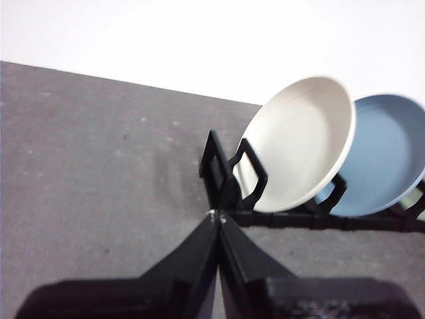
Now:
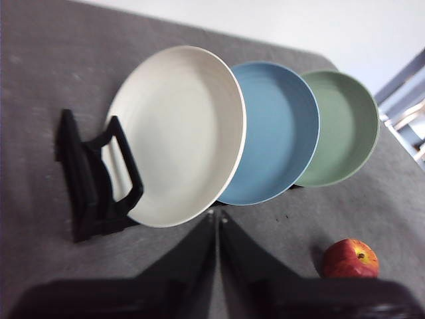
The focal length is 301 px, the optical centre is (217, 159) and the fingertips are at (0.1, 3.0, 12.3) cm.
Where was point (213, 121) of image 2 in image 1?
[326, 132]
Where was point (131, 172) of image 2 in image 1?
[257, 170]
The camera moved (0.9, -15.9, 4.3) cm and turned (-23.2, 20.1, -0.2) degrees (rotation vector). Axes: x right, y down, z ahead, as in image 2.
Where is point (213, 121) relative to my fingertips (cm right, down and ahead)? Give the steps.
Same point in image 1: (326, 132)
Lens distortion: small
With the camera's turn undone = (326, 132) rotated by (23.2, -20.1, 0.2) degrees = (221, 2)
Shift in y = 2 - 121 = -119 px
Pixels from centre = 2 - 159 = -157 px
Depth = (focal length * move down - pixels from centre * move ahead) / shift = (301 * (-15.9) - (-157) * 4.3) / (-119) = (-4785.9 - (-675.1)) / (-119) = -4110.8 / (-119) = 34.5 cm
Right of the camera = (x - centre x) * depth / focal length = (213 - 217) * 34.5 / 301 = -0.5 cm
Down from the camera = (y - centre y) * depth / focal length = (121 - 159) * 34.5 / 301 = -4.4 cm
Offset = (right, down, depth) - fingertips = (-0.5, -4.4, 34.5) - (0.1, 3.0, 12.3) = (-0.6, -7.4, 22.2) cm
Between the fingers? no
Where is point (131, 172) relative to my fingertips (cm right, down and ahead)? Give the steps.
Same point in image 1: (257, 170)
Lens distortion: small
With the camera's turn undone = (257, 170) rotated by (23.2, -20.1, 0.2) degrees = (148, 41)
Shift in y = 41 - 172 = -131 px
Pixels from centre = 41 - 159 = -118 px
Depth = (focal length * move down - pixels from centre * move ahead) / shift = (301 * (-15.9) - (-118) * 4.3) / (-131) = (-4785.9 - (-507.4)) / (-131) = -4278.5 / (-131) = 32.7 cm
Right of the camera = (x - centre x) * depth / focal length = (131 - 217) * 32.7 / 301 = -9.3 cm
Down from the camera = (y - centre y) * depth / focal length = (172 - 159) * 32.7 / 301 = 1.4 cm
Offset = (right, down, depth) - fingertips = (-9.3, 1.4, 32.7) - (0.1, 3.0, 12.3) = (-9.4, -1.6, 20.4) cm
Between the fingers? no
